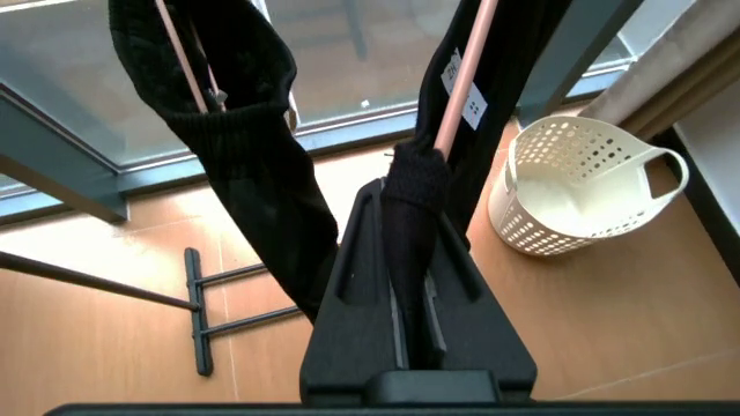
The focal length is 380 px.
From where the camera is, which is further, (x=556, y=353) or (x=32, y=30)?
(x=556, y=353)

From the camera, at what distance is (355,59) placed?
1.185m

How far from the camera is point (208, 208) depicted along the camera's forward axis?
1358 millimetres

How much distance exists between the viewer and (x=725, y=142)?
1.184 m

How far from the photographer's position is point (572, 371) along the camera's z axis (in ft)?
3.609

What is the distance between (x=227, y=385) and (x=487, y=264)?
90.3 centimetres

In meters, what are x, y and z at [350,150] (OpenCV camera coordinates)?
(-0.058, -0.216, 1.425)

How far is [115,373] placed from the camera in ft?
3.742

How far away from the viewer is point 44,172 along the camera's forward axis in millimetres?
965

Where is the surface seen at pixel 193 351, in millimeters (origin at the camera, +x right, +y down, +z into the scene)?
(-541, 454, 1161)

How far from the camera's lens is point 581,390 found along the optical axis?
42.53 inches

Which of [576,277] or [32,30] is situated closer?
[32,30]

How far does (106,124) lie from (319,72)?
2.221 ft

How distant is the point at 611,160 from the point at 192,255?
1372mm

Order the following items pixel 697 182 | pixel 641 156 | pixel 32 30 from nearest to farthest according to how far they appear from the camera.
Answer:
pixel 32 30, pixel 641 156, pixel 697 182

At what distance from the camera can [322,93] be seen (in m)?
1.285

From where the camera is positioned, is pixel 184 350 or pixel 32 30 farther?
pixel 184 350

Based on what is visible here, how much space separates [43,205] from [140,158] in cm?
36.8

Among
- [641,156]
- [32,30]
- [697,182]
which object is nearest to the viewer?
[32,30]

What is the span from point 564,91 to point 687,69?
1.016ft

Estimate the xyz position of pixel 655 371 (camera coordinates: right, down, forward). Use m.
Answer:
(0.863, 0.492, 1.098)

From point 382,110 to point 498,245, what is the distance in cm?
65.1

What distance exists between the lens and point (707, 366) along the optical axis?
1102 millimetres
